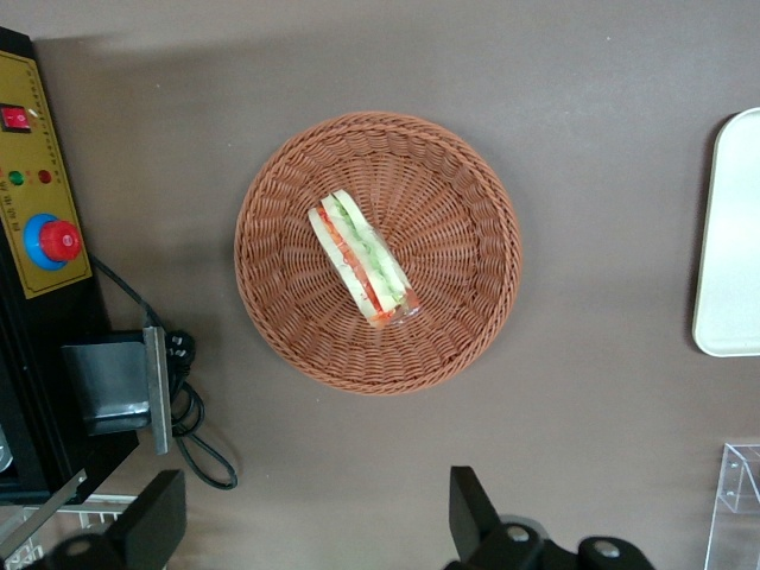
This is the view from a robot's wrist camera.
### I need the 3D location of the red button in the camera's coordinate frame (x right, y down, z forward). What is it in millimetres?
[-339, -52, 471]

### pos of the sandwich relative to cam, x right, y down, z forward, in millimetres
[-23, -32, 429]

